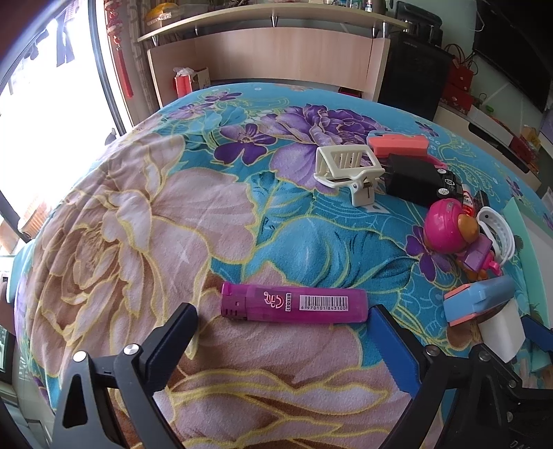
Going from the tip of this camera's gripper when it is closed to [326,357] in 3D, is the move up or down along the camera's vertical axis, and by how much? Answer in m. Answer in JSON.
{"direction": "down", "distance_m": 0.025}

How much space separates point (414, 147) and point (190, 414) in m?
0.28

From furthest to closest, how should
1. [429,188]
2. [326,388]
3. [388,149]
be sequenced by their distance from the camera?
[388,149], [429,188], [326,388]

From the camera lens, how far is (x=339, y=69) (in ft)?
3.10

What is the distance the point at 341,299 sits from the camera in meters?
0.11

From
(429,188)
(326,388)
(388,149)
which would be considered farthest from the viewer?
(388,149)

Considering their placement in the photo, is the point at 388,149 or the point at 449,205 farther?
the point at 388,149

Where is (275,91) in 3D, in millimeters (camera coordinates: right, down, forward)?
(-9, -280, 316)

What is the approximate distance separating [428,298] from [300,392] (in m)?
0.10

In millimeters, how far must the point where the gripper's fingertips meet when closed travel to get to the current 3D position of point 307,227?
51

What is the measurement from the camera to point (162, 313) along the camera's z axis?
109mm

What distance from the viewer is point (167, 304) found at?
11.2 cm

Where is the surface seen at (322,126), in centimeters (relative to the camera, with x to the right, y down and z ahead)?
(5.3, -14.8, 23.6)

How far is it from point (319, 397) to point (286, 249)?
0.09 m

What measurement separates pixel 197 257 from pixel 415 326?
0.14m

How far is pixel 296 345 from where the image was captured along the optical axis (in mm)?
102

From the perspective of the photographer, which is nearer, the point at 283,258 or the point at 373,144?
the point at 283,258

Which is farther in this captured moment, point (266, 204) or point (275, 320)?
point (266, 204)

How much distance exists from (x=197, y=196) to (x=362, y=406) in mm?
183

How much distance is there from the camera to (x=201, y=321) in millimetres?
107

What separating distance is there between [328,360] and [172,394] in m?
0.09

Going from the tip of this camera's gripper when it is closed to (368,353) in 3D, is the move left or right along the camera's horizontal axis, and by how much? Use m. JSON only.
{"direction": "right", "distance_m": 0.048}

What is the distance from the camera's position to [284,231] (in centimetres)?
14.1

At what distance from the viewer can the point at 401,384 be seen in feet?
0.21

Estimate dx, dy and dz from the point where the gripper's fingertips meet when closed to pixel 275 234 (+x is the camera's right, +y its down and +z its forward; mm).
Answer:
(-3, -41, 8)

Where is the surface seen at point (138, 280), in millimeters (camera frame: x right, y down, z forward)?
(-96, 25, 119)

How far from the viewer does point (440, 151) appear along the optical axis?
0.753ft
